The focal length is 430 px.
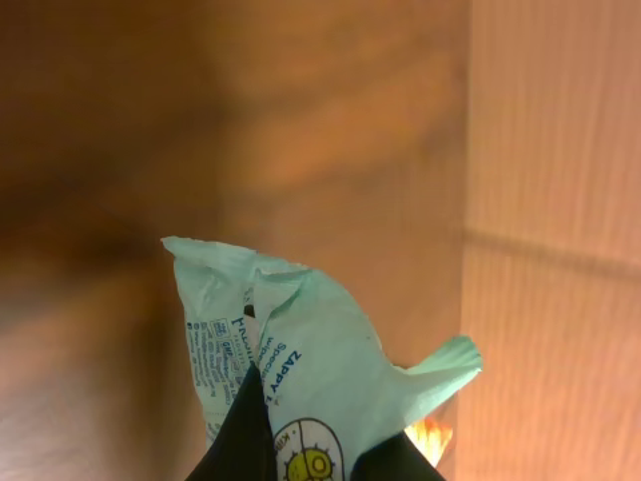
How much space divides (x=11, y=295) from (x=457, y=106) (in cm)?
23.5

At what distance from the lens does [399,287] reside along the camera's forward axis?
250mm

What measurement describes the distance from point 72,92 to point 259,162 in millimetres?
64

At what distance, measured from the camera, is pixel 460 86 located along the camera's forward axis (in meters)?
0.250

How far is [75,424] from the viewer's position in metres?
0.119

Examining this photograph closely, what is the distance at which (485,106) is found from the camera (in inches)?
9.41

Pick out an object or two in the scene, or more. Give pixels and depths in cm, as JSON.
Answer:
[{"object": "pale green packet", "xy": [302, 349], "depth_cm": 7.2}]

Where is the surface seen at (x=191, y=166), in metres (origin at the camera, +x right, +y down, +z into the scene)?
(-0.040, -0.023, 0.132)

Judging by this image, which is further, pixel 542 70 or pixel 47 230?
pixel 542 70

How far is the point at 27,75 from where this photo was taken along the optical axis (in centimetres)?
9.4

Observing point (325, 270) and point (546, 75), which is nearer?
point (325, 270)

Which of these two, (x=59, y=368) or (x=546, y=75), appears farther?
(x=546, y=75)

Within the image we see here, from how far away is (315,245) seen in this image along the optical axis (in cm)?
18.6

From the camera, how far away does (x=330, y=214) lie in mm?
189

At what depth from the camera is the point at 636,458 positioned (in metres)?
0.261

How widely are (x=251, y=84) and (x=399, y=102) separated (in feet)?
0.303

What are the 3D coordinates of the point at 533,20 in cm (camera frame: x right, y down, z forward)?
(10.2, -10.6, 21.1)

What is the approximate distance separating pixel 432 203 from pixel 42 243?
0.206 metres
